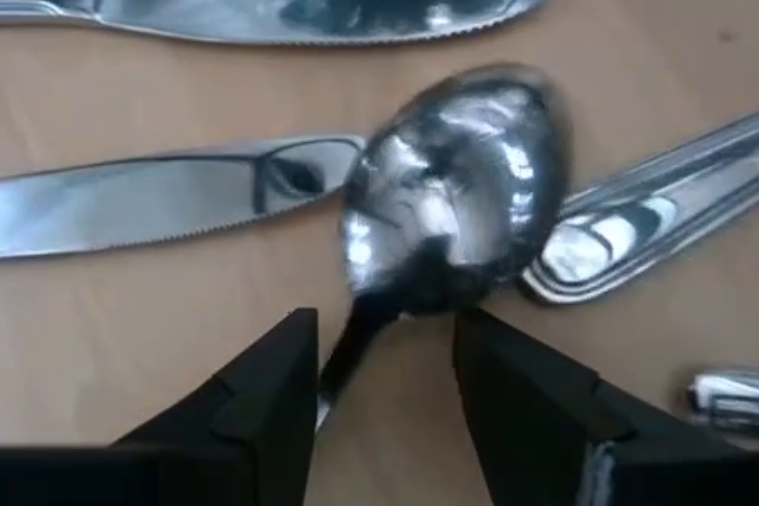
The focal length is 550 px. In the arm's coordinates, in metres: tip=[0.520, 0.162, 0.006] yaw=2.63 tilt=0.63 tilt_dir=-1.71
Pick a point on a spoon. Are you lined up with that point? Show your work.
Spoon: at (454, 204)
Spot straight below the gripper: (396, 328)
Error right in the picture ≈ 0.013 m
Error up in the picture ≈ 0.022 m
Picture right, in the arm's axes = (cos(yaw), sin(yaw)) = (cos(2.63), sin(2.63)) = (-0.872, 0.490)
Picture up, in the arm's axes = (-sin(yaw), cos(yaw)) = (-0.490, -0.872)
Move = error right * picture right + error up * picture up = 0.013 * (-0.872, 0.490) + 0.022 * (-0.490, -0.872) = (-0.022, -0.013) m
Goal = tip + move = (0.520, 0.162) + (-0.022, -0.013) = (0.498, 0.149) m
Length of the move = sqrt((-0.022)^2 + (-0.013)^2) = 0.026 m
Lined up (within 0.02 m)? 0.026 >= 0.02, so no
